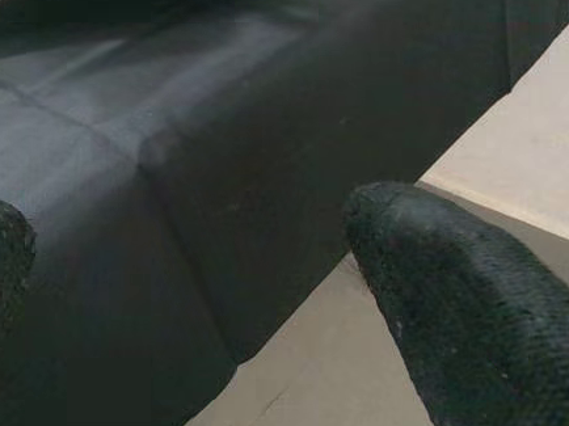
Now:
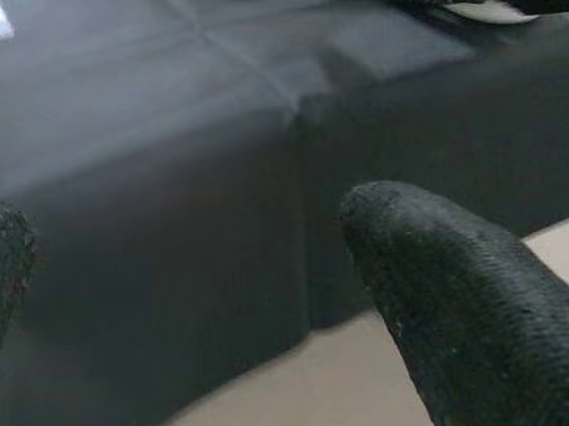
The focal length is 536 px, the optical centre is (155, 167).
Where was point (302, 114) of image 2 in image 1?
[143, 161]
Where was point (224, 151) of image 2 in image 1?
[66, 229]
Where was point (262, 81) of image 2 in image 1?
[97, 139]
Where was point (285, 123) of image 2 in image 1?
[126, 177]
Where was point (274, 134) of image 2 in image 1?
[118, 192]
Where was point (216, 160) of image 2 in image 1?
[59, 242]
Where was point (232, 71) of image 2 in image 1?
[64, 137]
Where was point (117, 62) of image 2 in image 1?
out of view
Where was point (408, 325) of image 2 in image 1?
on the gripper
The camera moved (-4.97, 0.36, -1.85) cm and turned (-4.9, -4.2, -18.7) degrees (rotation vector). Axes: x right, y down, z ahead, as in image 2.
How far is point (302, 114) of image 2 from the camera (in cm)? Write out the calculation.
Same point in image 1: (143, 161)
Lens distortion: small
Corrected for the turn = (143, 161) rotated by (4.9, 4.2, 18.7) degrees = (192, 119)
Disparity in x = 192 - 302 = -110 px
Pixels from centre = 192 - 155 = 37 px
Depth = (focal length × move right - pixels from centre × move ahead) / disparity = (536 × (-4.97) - 37 × (-1.85)) / (-110) = (-2663.92 - (-68.45)) / (-110) = -2595.47 / (-110) = 23.6 cm
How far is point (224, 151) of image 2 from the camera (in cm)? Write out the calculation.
Same point in image 1: (66, 229)
Lens distortion: small
Corrected for the turn = (66, 229) rotated by (4.9, 4.2, 18.7) degrees = (98, 158)
Disparity in x = 98 - 224 = -126 px
Pixels from centre = 98 - 155 = -57 px
Depth = (focal length × move right - pixels from centre × move ahead) / disparity = (536 × (-4.97) - (-57) × (-1.85)) / (-126) = (-2663.92 - 105.45) / (-126) = -2769.37 / (-126) = 22.0 cm
